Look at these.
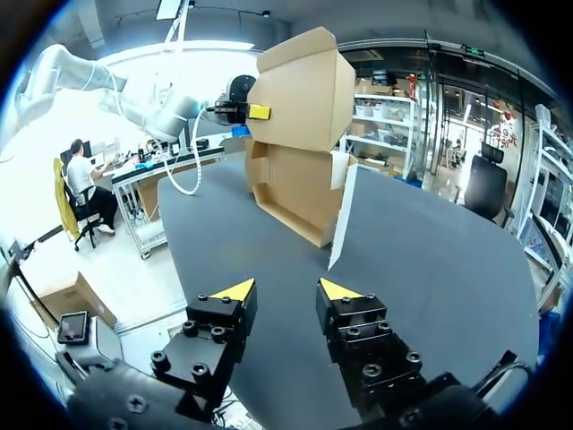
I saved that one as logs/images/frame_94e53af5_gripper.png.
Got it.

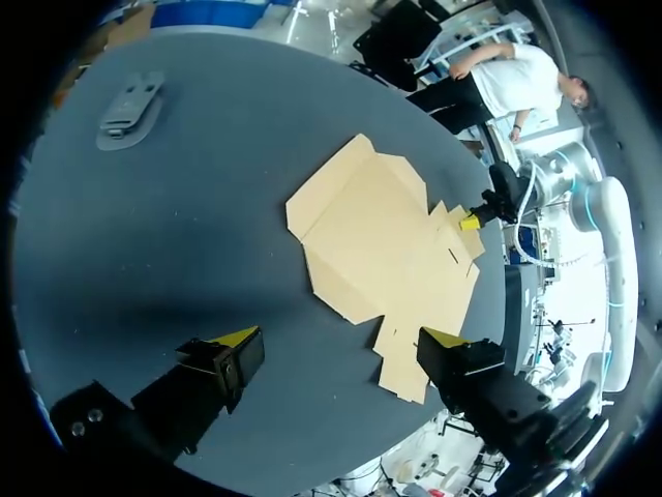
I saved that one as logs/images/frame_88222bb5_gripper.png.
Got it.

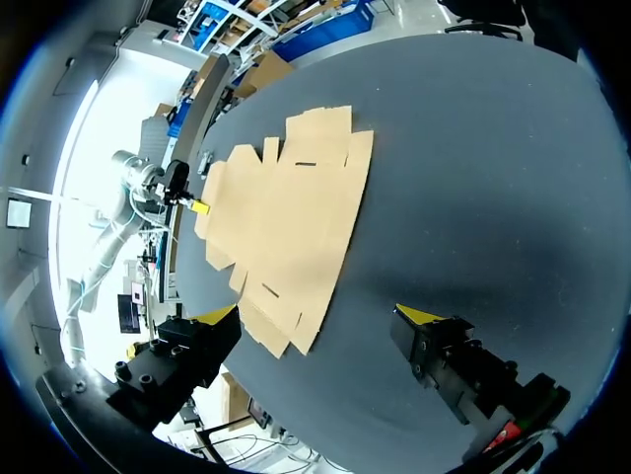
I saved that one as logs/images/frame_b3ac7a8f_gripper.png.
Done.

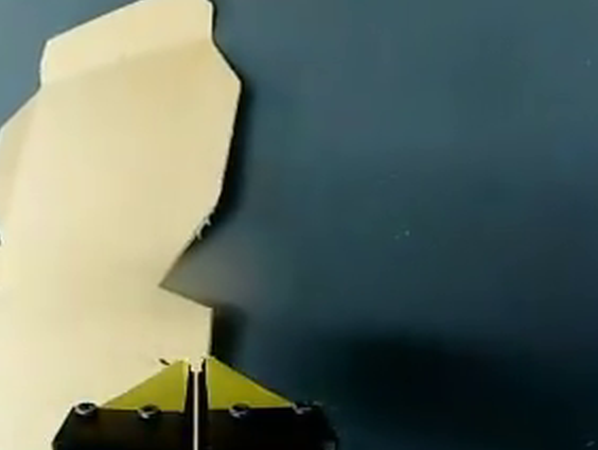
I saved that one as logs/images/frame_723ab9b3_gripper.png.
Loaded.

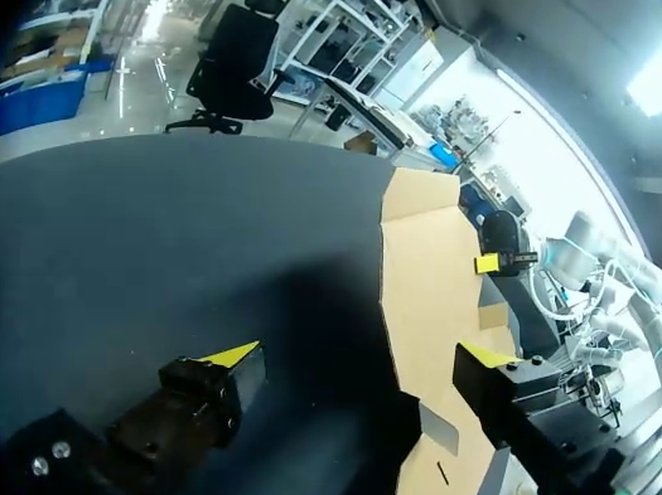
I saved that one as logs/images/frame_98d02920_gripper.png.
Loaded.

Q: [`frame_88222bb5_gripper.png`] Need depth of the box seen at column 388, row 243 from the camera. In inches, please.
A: 11.4 inches
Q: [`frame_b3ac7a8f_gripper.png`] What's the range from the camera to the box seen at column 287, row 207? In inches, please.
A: 11.8 inches
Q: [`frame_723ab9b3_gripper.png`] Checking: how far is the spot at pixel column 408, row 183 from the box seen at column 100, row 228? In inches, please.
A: 7.0 inches
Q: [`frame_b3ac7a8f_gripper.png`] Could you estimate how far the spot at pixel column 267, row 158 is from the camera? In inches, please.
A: 13.9 inches
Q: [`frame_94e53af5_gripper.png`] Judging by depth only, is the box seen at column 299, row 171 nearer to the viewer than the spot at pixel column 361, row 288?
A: no
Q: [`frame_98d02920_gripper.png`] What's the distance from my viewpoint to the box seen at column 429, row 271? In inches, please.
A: 8.8 inches
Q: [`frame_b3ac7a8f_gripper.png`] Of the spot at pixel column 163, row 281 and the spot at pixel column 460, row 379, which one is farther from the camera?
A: the spot at pixel column 163, row 281
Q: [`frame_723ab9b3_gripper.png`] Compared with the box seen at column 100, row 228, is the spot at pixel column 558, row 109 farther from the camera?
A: no
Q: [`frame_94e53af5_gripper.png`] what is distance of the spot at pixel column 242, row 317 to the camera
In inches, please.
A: 3.2 inches
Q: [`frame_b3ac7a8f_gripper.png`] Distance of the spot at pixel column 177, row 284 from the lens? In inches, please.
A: 26.7 inches
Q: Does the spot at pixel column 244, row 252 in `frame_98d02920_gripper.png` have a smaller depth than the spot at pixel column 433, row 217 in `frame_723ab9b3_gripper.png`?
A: no
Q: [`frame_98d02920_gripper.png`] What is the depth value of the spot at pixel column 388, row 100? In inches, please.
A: 142.2 inches
